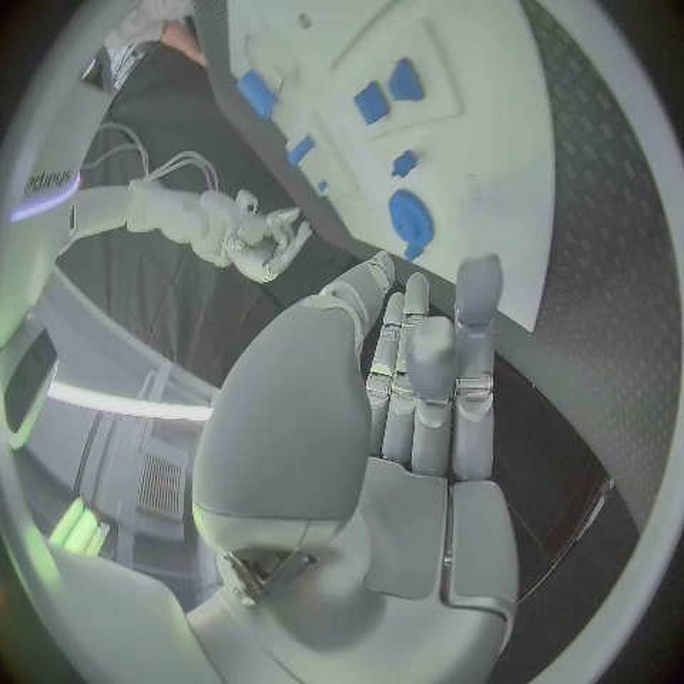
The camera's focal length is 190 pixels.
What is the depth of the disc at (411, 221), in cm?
18.4
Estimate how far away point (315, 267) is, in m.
1.287
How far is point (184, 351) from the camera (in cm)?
105.6
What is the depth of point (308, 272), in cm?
128.0
